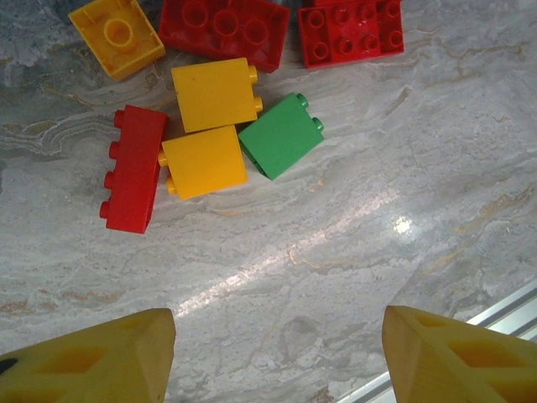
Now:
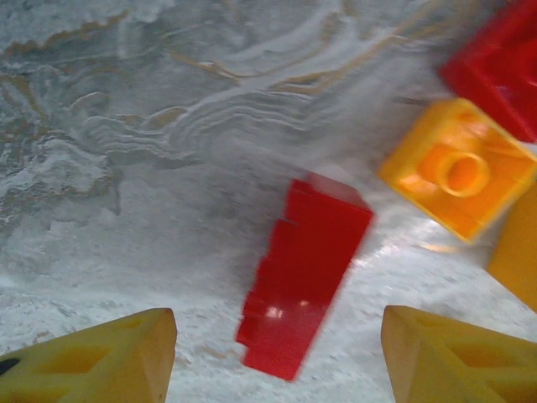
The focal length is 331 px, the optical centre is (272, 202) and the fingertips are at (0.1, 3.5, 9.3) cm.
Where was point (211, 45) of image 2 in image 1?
[73, 84]
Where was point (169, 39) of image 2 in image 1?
[43, 78]
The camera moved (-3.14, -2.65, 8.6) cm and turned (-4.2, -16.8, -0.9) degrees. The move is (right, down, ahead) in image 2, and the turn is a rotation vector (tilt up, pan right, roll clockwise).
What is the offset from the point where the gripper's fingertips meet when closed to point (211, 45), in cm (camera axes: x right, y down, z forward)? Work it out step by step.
In image 1: (73, 84)
Lens distortion: small, but there's too little parallax to triangulate reliably
Estimated depth ≈ 11.1 cm
Right of the camera = (x - centre x) * depth / focal length = (211 - 272) * 11.1 / 331 = -2.0 cm
Down from the camera = (y - centre y) * depth / focal length = (45 - 202) * 11.1 / 331 = -5.3 cm
From the fingertips = (right, down, depth) - fingertips = (-2.0, -5.3, 11.1) - (0.1, 3.5, 9.3) = (-2.1, -8.8, 1.8) cm
If I closed now, would that point be between the fingertips? no
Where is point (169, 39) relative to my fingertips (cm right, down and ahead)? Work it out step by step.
In image 1: (43, 78)
Lens distortion: small
With the camera's turn undone = (43, 78) rotated by (4.2, 16.8, 0.9) degrees = (163, 66)
Shift in y = 66 - 39 = 27 px
Pixels from centre = 66 - 202 = -136 px
Depth = (focal length * move down - pixels from centre * move ahead) / shift = (331 * (-2.65) - (-136) * 8.6) / 27 = (-877.15 - (-1169.6)) / 27 = 292.45 / 27 = 10.8 cm
Right of the camera = (x - centre x) * depth / focal length = (169 - 272) * 10.8 / 331 = -3.4 cm
Down from the camera = (y - centre y) * depth / focal length = (39 - 202) * 10.8 / 331 = -5.3 cm
From the fingertips = (right, down, depth) - fingertips = (-3.4, -5.3, 10.8) - (0.1, 3.5, 9.3) = (-3.5, -8.8, 1.5) cm
If I closed now, would that point be between the fingertips? no
